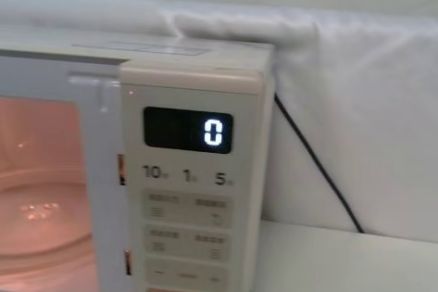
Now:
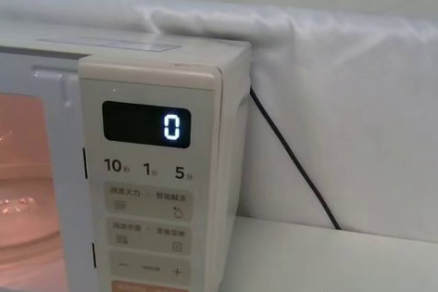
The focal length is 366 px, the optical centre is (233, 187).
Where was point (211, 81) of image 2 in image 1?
[255, 85]
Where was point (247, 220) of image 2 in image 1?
[271, 224]
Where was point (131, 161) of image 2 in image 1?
[171, 168]
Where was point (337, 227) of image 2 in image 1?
[360, 230]
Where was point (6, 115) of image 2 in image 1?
[28, 121]
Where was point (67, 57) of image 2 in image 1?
[104, 63]
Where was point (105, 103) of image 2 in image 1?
[146, 108]
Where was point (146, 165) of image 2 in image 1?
[186, 171]
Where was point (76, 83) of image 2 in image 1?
[115, 89]
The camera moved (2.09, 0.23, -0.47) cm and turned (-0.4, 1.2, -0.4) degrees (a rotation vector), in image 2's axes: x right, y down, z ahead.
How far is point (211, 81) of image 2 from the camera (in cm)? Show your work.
Same point in image 1: (255, 85)
Lens distortion: small
Without the rotation = (255, 85) rotated by (0.4, -1.2, 0.4) degrees = (248, 82)
Parallax in x = 248 - 211 = 37 px
Pixels from centre = 248 - 233 = 15 px
Depth = (focal length × move right - pixels from centre × move ahead) / parallax = (366 × 2.09 - 15 × (-0.47)) / 37 = (764.94 - (-7.05)) / 37 = 771.99 / 37 = 20.9 cm
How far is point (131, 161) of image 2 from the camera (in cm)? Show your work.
Same point in image 1: (171, 168)
Lens distortion: small
Without the rotation = (171, 168) rotated by (0.4, -1.2, 0.4) degrees = (163, 165)
Parallax in x = 163 - 131 = 32 px
Pixels from centre = 163 - 233 = -70 px
Depth = (focal length × move right - pixels from centre × move ahead) / parallax = (366 × 2.09 - (-70) × (-0.47)) / 32 = (764.94 - 32.9) / 32 = 732.04 / 32 = 22.9 cm
